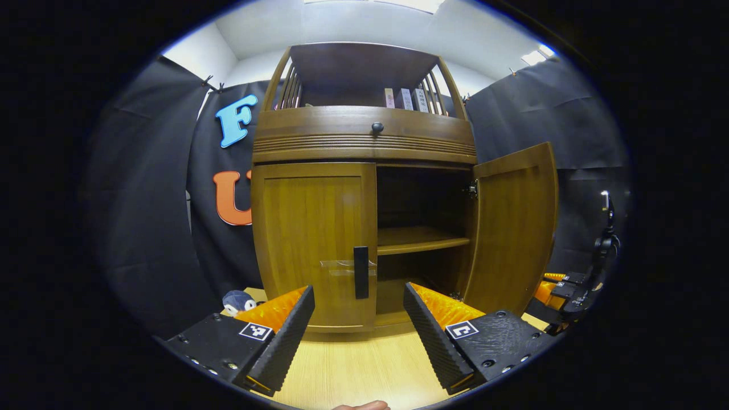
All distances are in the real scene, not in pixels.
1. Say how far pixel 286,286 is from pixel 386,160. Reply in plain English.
About 39 cm, straight-line.
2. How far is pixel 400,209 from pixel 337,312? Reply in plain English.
Somewhere around 49 cm.
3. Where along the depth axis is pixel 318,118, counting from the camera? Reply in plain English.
Somewhere near 35 cm.
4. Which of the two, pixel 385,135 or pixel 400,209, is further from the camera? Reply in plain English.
Pixel 400,209, I'd say.
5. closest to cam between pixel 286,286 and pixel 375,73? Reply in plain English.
Pixel 286,286 is nearer the lens.
